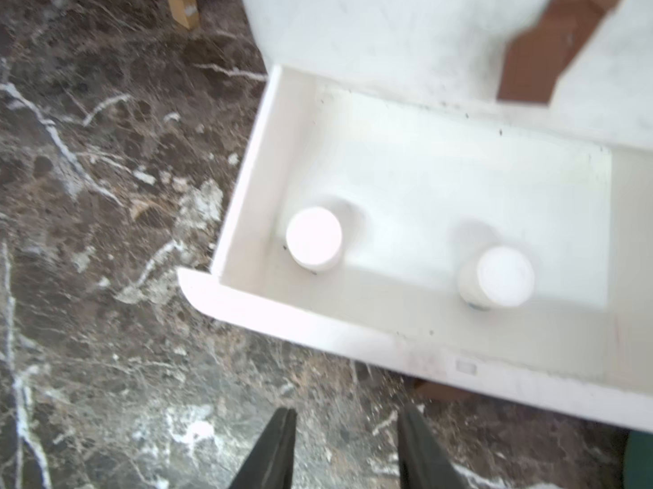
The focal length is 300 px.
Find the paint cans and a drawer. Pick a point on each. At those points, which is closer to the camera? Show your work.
Paint cans: at (314, 237), depth ≈ 17.5 cm
Drawer: at (427, 351), depth ≈ 13.2 cm
Depths: 13.2 < 17.5
Answer: drawer
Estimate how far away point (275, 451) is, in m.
0.073
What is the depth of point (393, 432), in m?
0.194
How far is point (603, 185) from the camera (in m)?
0.217
